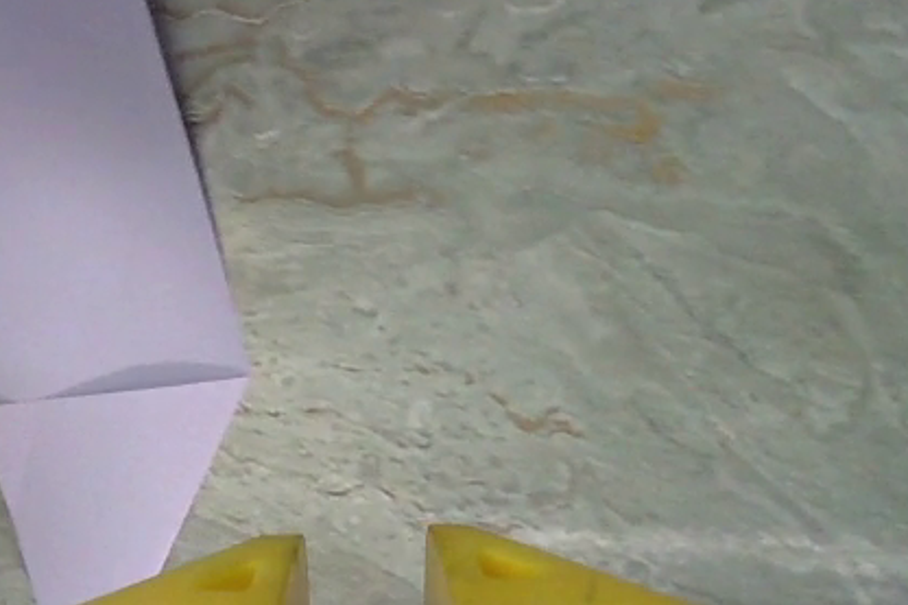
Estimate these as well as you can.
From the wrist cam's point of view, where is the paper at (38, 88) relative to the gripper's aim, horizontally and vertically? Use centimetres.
7.8 cm left and 1.9 cm up to line up with the paper at (38, 88).
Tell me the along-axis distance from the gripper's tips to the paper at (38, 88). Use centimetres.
About 13.4 cm along the axis.
